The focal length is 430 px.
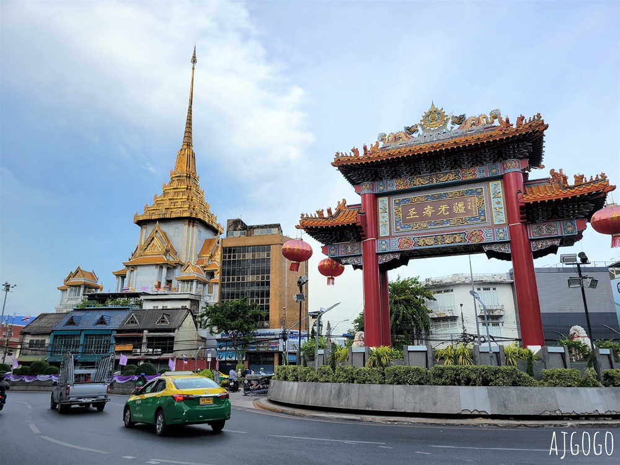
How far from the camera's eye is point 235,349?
55.4 metres

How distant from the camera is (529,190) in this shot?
1708 centimetres

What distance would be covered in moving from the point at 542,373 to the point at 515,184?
7.24 m

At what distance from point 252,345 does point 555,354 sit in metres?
48.1

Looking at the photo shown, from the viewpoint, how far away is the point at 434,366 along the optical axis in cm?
1405

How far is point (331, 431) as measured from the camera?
11141 mm

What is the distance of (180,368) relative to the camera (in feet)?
166

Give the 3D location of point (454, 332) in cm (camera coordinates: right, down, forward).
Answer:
(1978, 1366, 5947)

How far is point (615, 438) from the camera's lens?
31.9 feet

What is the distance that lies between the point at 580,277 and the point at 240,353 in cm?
4666

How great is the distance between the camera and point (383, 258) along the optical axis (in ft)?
60.7

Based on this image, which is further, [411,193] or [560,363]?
[411,193]

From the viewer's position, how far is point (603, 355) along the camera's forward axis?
49.6ft

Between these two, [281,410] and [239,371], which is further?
[239,371]

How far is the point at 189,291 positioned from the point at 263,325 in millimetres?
12969

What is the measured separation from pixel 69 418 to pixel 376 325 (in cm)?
1151

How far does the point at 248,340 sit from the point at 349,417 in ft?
137

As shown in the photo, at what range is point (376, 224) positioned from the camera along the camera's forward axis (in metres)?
19.0

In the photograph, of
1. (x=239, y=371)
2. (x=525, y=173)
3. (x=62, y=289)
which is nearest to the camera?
(x=525, y=173)

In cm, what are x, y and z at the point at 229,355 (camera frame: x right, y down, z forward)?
(-1096, 1668, 5872)

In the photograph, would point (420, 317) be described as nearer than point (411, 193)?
No

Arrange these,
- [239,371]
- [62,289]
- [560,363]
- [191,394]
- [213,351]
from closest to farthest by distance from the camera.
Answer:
[191,394], [560,363], [239,371], [213,351], [62,289]

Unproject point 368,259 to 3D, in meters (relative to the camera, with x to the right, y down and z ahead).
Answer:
(2.51, 1.16, 18.56)
